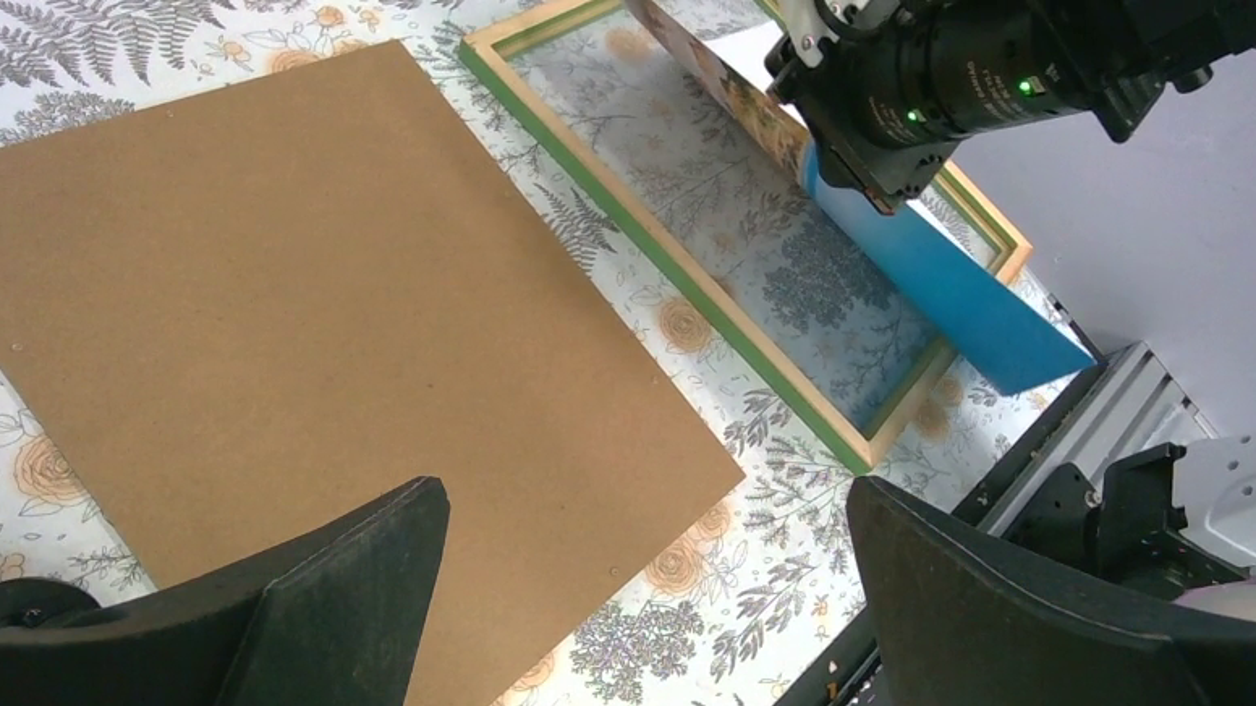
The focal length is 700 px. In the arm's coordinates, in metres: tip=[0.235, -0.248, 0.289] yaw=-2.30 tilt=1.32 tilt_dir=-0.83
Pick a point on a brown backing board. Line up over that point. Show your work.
Brown backing board: pixel (292, 319)
Going straight down, the gripper lands at: (471, 621)
Gap right in the image: about -0.123 m
Gap up in the image: about 0.163 m
Image right, in the arm's axes = (cos(yaw), sin(yaw)) = (cos(-2.30), sin(-2.30)) = (-0.666, -0.746)
Image up, in the arm's axes = (-sin(yaw), cos(yaw)) = (0.746, -0.666)
Move = gap right * image right + gap up * image up = -0.123 * (-0.666, -0.746) + 0.163 * (0.746, -0.666) = (0.204, -0.017) m
Target = tip + move = (0.235, -0.248) + (0.204, -0.017) = (0.439, -0.265) m
Distance to move = sqrt(0.204^2 + (-0.017)^2) = 0.205 m
Lined up before the move (within 0.02 m)? 0.205 >= 0.02, so no
